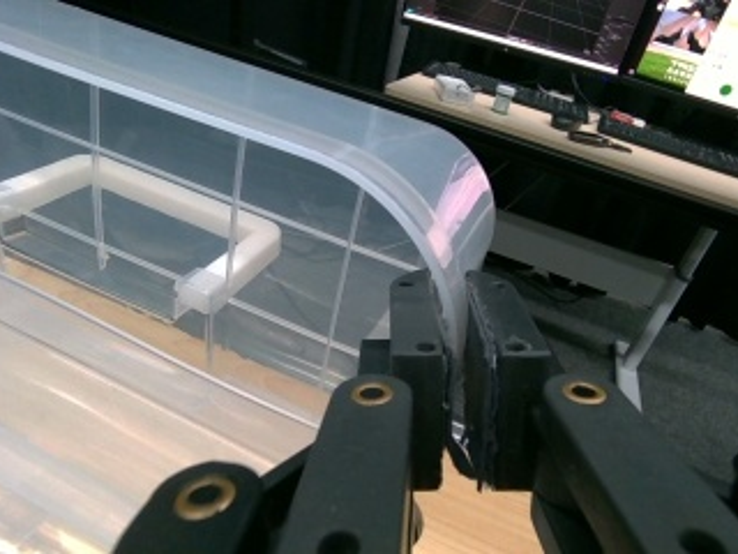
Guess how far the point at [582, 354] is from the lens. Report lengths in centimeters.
165.5 cm.
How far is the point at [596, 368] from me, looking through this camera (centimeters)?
160.5 cm.
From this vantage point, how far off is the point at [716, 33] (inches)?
45.7 in.
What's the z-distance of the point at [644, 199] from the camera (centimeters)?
87.6 cm.
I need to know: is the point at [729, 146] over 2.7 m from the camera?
No.
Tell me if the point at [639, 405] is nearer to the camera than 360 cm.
Yes.
